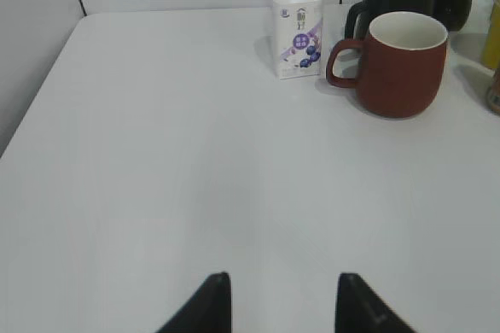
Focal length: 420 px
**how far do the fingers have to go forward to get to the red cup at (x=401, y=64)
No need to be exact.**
13 inches

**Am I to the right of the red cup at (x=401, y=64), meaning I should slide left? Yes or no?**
no

